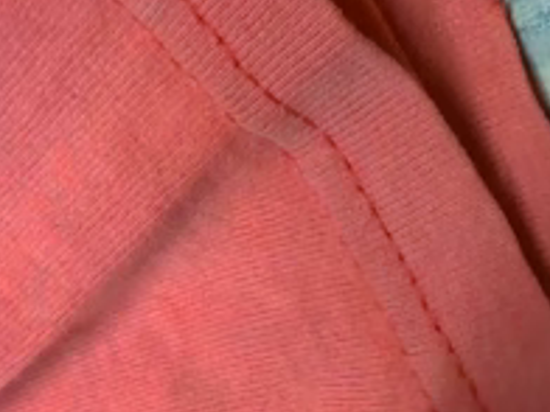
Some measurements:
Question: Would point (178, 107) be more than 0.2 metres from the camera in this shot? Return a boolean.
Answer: false

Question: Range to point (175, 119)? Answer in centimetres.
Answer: It's 10.8 centimetres away.

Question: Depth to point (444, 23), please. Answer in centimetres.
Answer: 9.7 centimetres or so.

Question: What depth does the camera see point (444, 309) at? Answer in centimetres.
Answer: I'd estimate 10.0 centimetres.

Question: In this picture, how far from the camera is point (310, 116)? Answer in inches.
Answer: 4.0 inches, roughly.

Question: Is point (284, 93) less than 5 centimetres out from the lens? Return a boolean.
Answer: false

